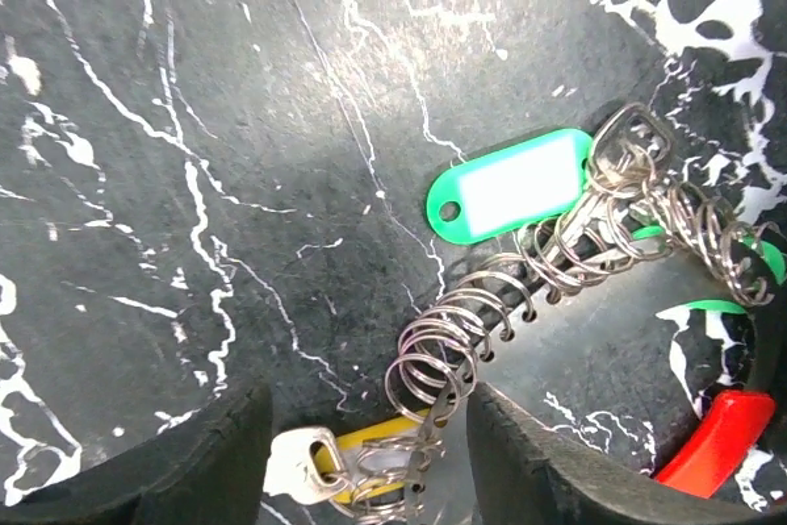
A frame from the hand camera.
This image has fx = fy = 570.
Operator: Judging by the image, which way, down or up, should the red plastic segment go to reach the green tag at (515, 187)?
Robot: up
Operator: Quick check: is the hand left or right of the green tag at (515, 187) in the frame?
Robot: left
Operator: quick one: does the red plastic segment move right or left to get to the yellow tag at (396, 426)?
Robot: left
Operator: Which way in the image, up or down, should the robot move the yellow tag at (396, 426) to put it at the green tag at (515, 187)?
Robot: up
